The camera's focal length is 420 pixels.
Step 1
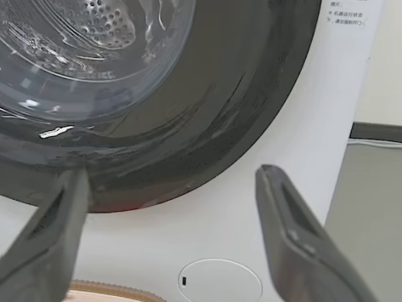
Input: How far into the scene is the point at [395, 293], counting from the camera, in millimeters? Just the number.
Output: 668
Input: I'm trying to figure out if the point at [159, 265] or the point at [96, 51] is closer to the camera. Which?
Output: point at [96, 51]
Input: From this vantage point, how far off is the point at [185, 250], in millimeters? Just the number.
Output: 545
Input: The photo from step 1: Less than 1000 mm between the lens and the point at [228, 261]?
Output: Yes.
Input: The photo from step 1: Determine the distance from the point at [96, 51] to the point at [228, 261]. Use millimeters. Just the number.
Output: 305
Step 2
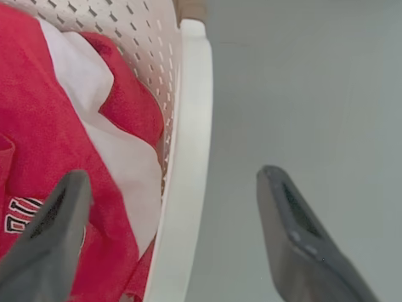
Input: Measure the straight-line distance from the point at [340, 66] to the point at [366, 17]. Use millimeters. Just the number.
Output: 42
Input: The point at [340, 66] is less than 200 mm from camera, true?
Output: No.
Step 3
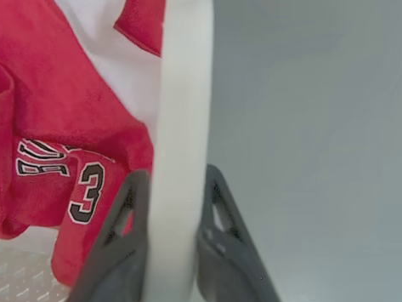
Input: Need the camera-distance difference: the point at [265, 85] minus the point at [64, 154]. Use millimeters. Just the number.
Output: 171
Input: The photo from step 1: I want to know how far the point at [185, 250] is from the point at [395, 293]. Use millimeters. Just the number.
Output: 342
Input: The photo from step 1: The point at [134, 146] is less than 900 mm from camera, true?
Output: Yes.
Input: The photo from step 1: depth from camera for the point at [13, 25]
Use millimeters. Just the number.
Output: 425
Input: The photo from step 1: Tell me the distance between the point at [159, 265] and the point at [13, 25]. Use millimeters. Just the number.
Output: 350
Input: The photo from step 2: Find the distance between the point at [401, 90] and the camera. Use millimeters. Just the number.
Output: 314
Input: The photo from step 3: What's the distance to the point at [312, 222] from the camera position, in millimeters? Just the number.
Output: 345
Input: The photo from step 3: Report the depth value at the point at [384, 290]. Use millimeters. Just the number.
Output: 340
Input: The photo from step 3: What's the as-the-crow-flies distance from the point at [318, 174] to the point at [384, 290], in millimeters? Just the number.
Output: 98
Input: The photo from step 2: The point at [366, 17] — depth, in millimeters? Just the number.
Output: 313
